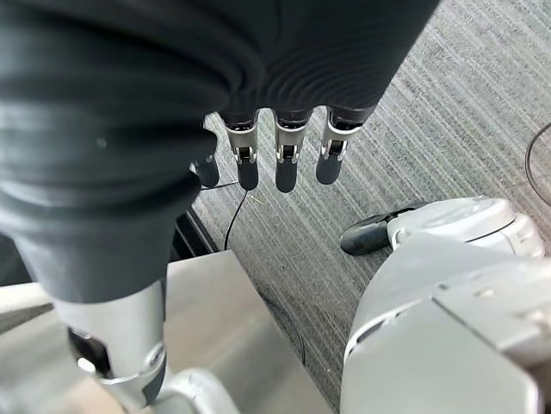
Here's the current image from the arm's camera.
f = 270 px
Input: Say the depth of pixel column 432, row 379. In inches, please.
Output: 3.8 in
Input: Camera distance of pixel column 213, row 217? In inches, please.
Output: 28.8 in
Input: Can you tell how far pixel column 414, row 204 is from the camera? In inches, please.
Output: 22.9 in
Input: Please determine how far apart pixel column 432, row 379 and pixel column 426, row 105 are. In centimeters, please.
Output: 63.6 cm
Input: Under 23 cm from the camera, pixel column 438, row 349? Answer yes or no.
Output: yes
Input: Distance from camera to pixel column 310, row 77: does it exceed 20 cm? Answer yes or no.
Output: no
